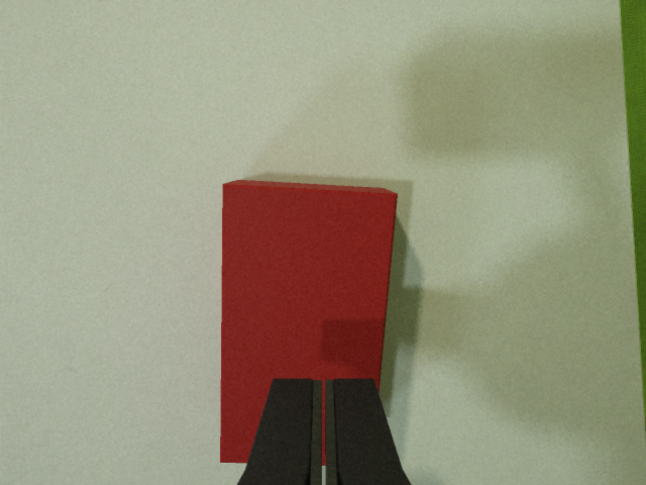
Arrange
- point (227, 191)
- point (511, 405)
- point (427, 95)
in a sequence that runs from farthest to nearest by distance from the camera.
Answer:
1. point (511, 405)
2. point (427, 95)
3. point (227, 191)

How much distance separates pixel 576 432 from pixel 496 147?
0.117 metres

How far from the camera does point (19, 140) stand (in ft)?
0.439

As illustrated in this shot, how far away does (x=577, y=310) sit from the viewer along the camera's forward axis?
15.1cm

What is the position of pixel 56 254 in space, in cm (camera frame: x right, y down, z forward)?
(-9.3, 0.4, 14.2)

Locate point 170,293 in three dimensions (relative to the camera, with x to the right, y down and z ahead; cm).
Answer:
(-5.5, 1.8, 14.6)

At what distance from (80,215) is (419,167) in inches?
4.60

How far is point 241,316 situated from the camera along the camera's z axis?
0.121 m

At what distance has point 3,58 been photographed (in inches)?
5.07

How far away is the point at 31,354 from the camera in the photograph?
0.488 ft

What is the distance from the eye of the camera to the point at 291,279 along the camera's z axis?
11.9 centimetres

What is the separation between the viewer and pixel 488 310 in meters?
0.150

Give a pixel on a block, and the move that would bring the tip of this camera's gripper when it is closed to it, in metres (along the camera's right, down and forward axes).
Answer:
(299, 293), offset (-0.007, -0.022, 0.025)

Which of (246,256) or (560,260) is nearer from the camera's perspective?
(246,256)

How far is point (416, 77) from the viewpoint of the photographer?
0.133 m

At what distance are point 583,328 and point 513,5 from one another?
0.380 feet

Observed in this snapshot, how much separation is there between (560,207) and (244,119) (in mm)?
113
